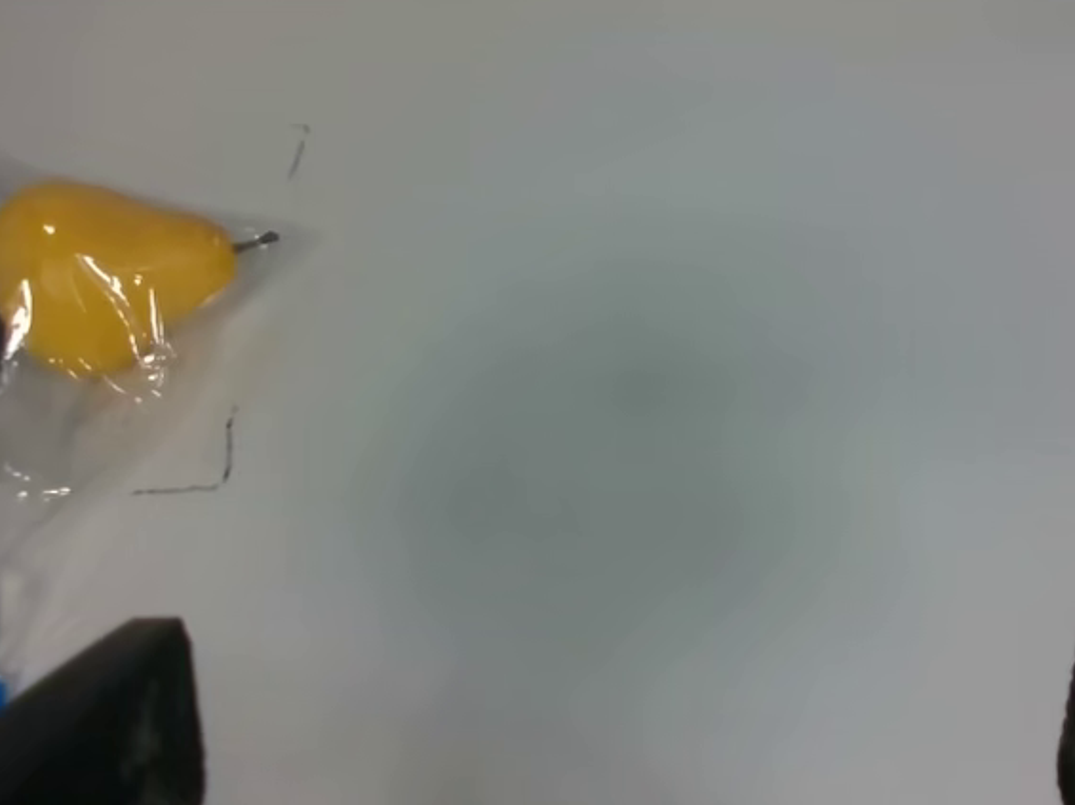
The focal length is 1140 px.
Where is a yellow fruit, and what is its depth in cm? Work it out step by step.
Position in the image: (90, 269)
Endpoints: (73, 374), (128, 196)
Apparent size = sqrt((128 - 73)^2 + (374 - 196)^2) = 186 px
Real size ≈ 7.4 cm
Depth = focal length * real size / apparent size = 1140 * 7.4 / 186 = 45.4 cm
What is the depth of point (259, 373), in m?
0.478
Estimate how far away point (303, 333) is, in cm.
48.9
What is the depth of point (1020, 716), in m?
0.376
